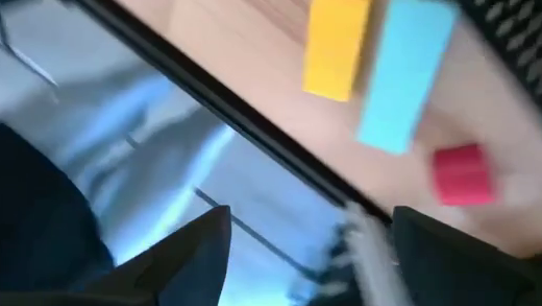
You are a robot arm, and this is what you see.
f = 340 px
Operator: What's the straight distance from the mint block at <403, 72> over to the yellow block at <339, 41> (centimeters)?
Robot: 3.8 cm.
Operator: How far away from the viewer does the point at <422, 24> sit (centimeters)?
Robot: 15.4 cm.
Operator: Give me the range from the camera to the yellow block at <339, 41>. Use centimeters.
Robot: 17.9 cm.
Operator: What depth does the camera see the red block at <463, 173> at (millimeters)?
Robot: 188 mm.
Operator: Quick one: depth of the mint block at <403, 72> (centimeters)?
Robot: 17.3 cm.
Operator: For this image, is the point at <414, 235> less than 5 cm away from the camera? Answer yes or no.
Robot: No.
